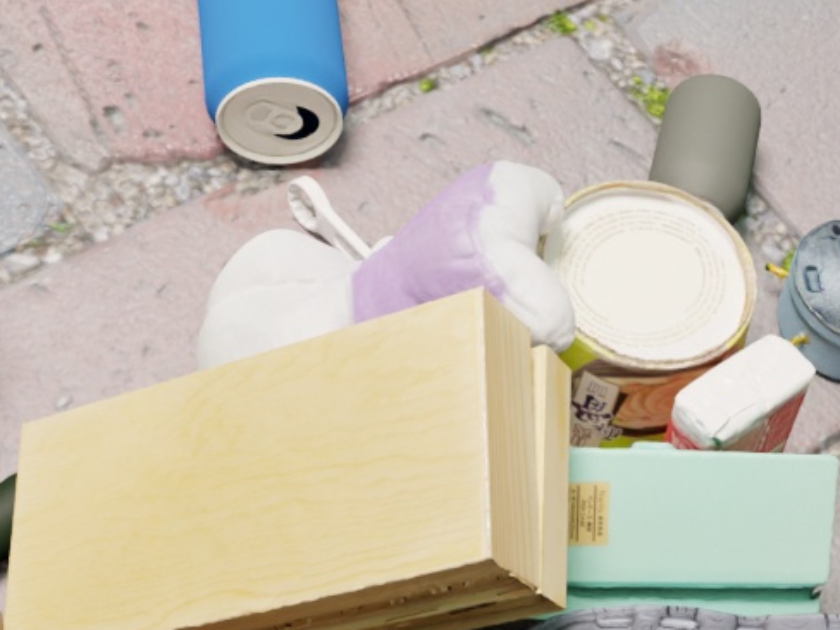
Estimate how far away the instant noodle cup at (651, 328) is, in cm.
85.2
